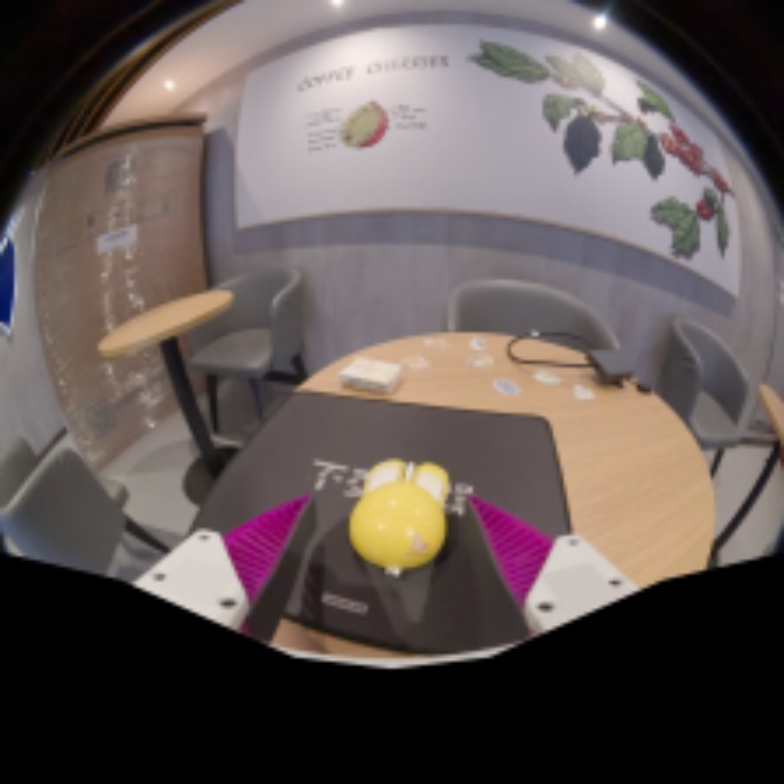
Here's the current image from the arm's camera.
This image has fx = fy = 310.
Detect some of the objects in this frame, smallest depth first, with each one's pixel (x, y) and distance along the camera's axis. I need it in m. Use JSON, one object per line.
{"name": "yellow toy", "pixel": [397, 526], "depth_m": 0.158}
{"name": "black mat", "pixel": [316, 446], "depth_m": 0.272}
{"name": "white small box", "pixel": [376, 376], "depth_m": 0.358}
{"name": "black power adapter", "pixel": [610, 365], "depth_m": 0.361}
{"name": "white sticker", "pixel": [505, 386], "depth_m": 0.373}
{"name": "gray chair", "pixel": [477, 306], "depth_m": 1.052}
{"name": "gray chair", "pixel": [257, 337], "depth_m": 1.507}

